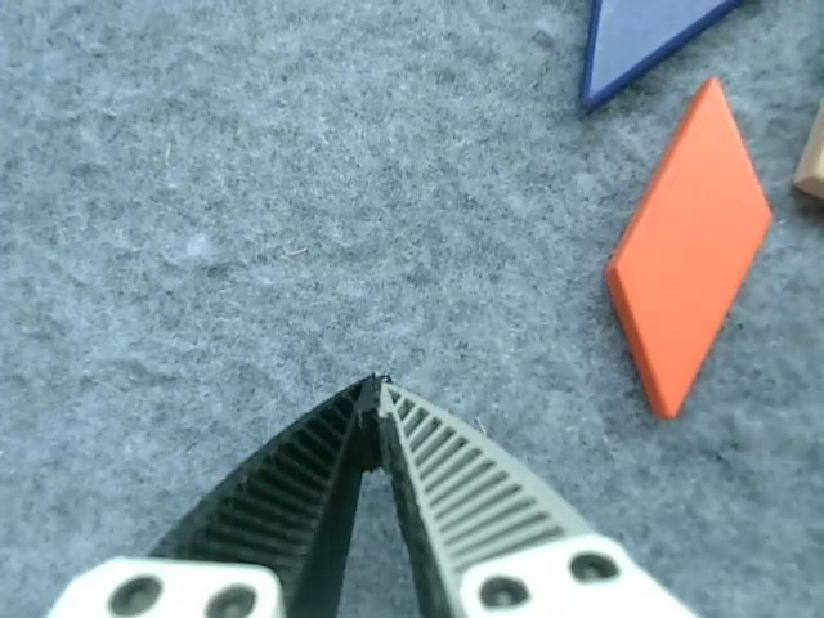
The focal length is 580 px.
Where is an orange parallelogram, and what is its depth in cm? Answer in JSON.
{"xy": [679, 264], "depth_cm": 12.4}
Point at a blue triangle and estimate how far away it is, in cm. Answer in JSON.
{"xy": [634, 32], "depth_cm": 12.8}
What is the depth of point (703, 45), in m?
0.136
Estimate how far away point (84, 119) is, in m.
0.144
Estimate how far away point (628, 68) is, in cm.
12.8
